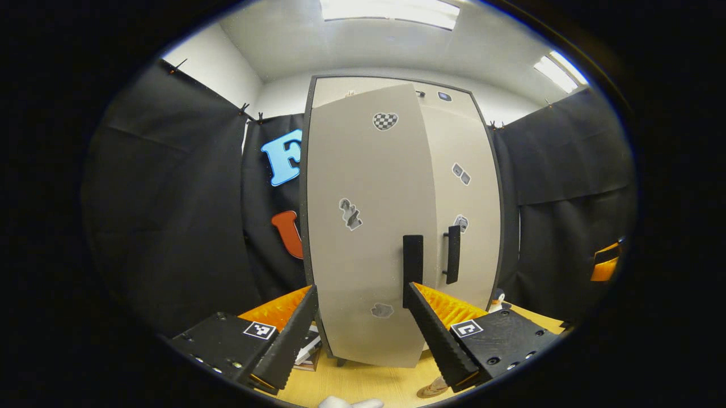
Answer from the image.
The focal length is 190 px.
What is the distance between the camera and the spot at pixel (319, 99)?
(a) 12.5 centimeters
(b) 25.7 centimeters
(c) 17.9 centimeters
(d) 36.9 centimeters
d
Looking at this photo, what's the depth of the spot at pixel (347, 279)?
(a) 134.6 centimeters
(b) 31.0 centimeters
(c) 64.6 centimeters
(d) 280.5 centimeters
b
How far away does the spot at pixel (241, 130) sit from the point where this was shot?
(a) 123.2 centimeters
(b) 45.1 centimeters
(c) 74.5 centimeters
c
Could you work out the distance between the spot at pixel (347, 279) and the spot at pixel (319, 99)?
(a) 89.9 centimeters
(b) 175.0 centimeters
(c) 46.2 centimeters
c
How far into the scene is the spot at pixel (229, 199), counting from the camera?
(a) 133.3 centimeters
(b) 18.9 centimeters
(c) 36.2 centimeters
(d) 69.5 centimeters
d
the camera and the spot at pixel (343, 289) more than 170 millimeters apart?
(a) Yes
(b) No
a
